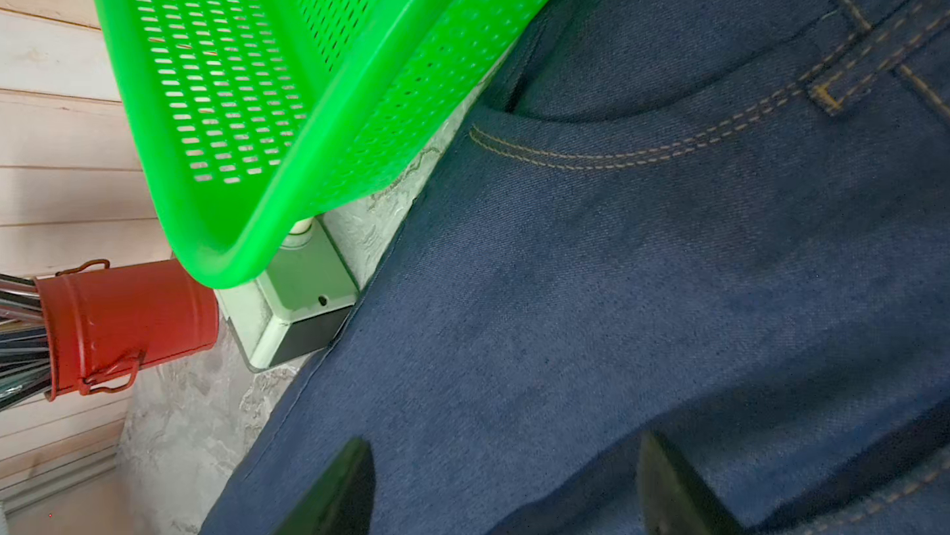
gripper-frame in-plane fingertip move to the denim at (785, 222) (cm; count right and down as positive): [+8.7, -2.1]
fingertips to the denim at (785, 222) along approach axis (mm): 64
